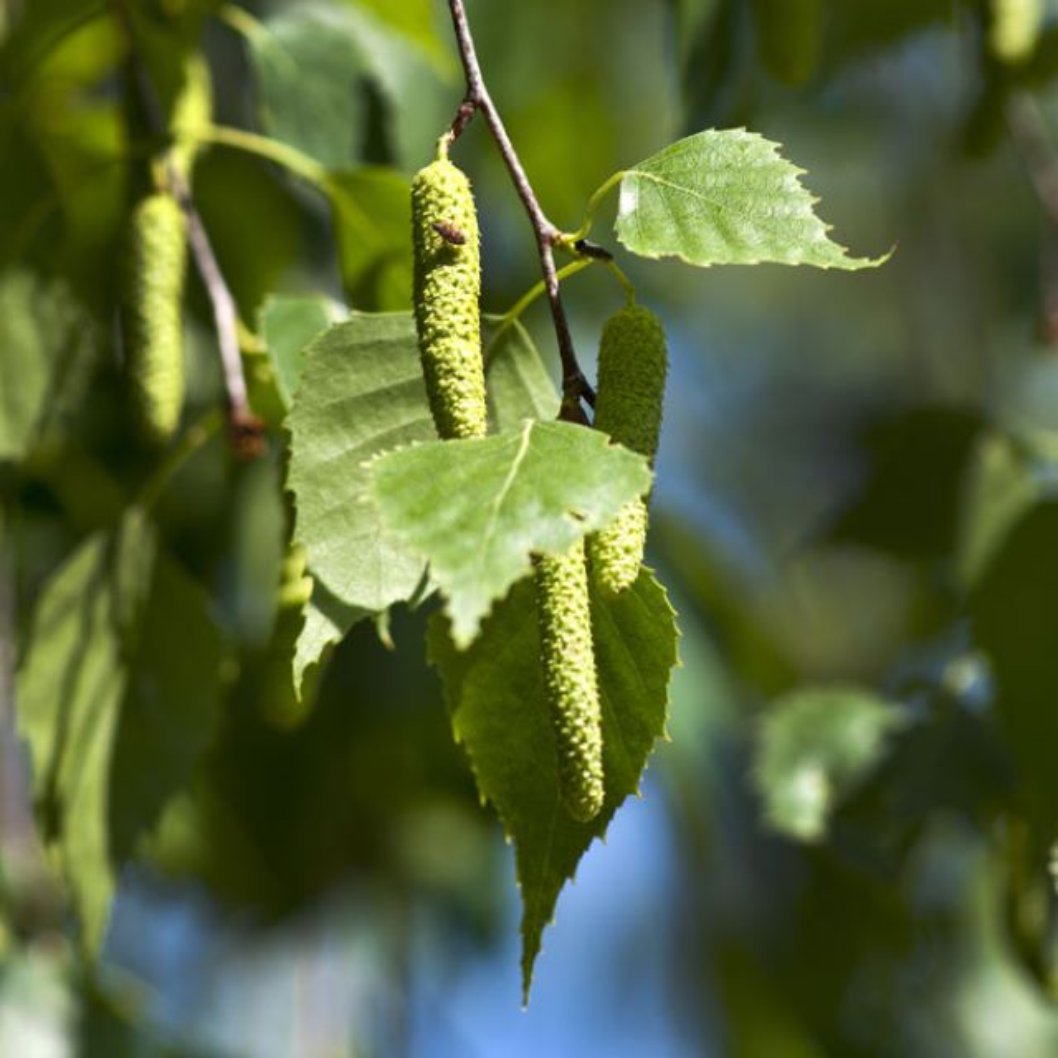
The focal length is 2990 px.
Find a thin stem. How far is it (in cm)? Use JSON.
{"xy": [526, 303], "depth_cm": 29.9}
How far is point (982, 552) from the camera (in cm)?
42.8
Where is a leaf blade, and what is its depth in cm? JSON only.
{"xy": [528, 741], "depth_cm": 29.3}
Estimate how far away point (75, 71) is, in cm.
45.2
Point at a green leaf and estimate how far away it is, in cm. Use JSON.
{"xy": [113, 703], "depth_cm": 36.0}
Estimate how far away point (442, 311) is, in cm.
28.0
